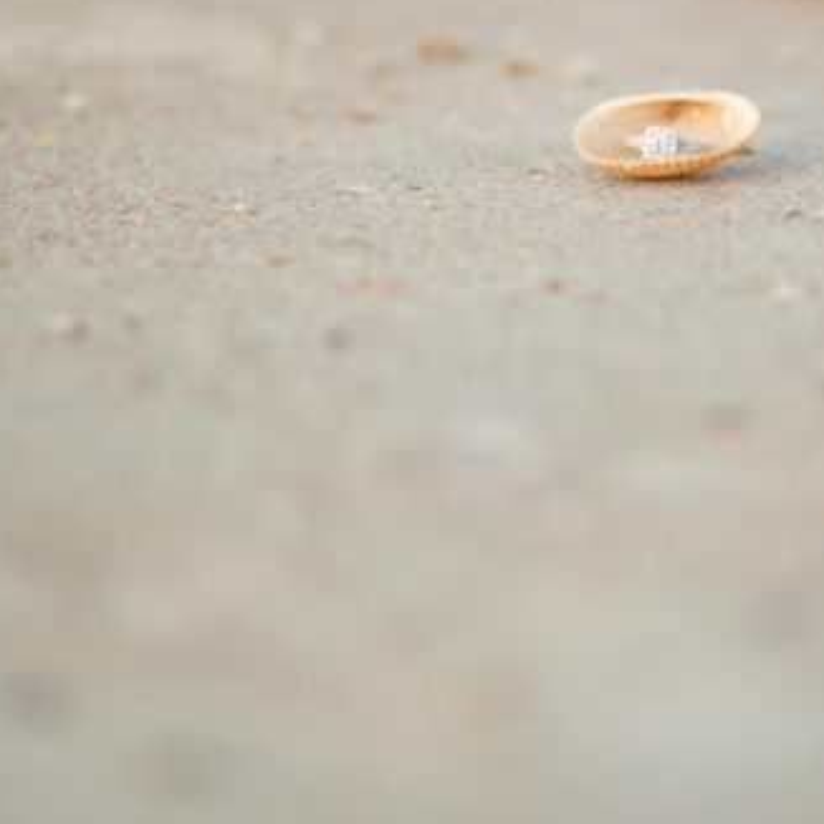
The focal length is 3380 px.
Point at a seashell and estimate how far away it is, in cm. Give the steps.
Pixel: (666, 132)
Edges: (577, 142), (759, 122)
Size in pixels = sqrt((759 - 577)^2 + (142 - 122)^2) = 183 px
Real size: about 4.1 cm
Depth = focal length * real size / size in pixels = 3380 * 4.1 / 183 = 75.7 cm
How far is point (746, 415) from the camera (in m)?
0.631
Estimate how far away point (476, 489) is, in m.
0.610
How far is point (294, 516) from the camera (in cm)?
60.3
